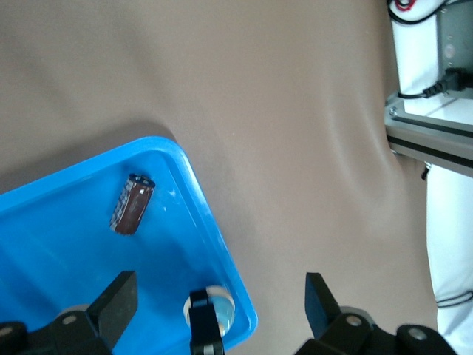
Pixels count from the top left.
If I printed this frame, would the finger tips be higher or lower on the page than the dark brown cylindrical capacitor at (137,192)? lower
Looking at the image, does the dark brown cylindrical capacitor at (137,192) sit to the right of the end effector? nope
